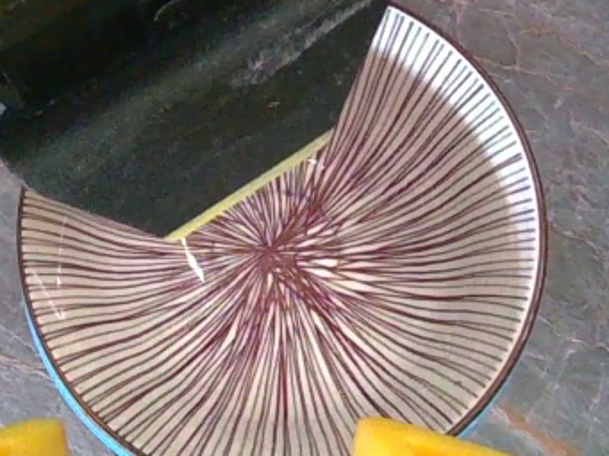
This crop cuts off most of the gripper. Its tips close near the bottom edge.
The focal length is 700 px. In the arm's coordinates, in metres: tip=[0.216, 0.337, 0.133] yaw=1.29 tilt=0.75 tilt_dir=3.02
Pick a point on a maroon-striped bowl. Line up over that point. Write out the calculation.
Maroon-striped bowl: pixel (379, 285)
Where the gripper would land: (252, 428)
Offset right in the image ~ 0.033 m
Offset up in the image ~ 0.034 m
Image right, in the arm's axes = (cos(yaw), sin(yaw)) = (cos(1.29), sin(1.29)) = (0.277, 0.961)
Image up, in the arm's axes = (-sin(yaw), cos(yaw)) = (-0.961, 0.277)
Move = offset right * image right + offset up * image up = 0.033 * (0.277, 0.961) + 0.034 * (-0.961, 0.277) = (-0.024, 0.041) m
New position = tip + move = (0.216, 0.337) + (-0.024, 0.041) = (0.192, 0.378) m
Length of the move = sqrt((-0.024)**2 + 0.041**2) = 0.048 m
Already lined up (within 0.02 m)? 0.048 >= 0.02, so no
